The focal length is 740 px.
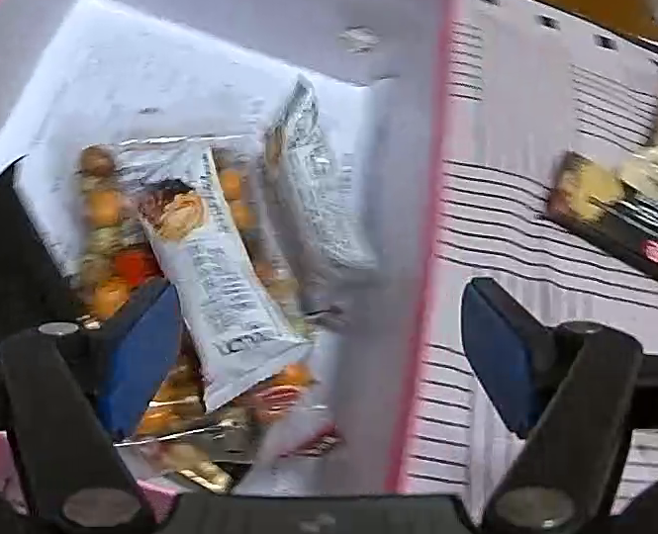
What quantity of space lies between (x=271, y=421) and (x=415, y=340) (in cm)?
7.3

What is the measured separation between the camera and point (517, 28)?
20.94 inches

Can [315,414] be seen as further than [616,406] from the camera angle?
Yes

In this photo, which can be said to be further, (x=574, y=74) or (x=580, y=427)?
(x=574, y=74)

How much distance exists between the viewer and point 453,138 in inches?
17.84

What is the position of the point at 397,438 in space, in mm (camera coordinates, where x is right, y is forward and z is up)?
(24, 253, -60)

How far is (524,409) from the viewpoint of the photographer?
106mm

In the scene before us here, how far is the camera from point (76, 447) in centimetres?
7.6

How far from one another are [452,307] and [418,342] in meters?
0.134

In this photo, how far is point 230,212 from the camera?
332 millimetres

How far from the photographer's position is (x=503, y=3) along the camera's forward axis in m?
0.544

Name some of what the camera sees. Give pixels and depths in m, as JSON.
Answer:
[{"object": "pink box", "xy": [433, 144], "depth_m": 0.321}]

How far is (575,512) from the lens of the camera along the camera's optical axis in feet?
0.211

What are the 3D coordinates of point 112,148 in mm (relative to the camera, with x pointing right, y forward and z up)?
(-102, 336, 54)

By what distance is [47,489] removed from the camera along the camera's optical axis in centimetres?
6.9

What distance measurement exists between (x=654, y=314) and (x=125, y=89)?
1.132ft

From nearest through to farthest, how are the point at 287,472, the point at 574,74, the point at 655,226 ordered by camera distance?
the point at 287,472
the point at 655,226
the point at 574,74

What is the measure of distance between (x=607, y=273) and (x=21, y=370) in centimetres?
40.6
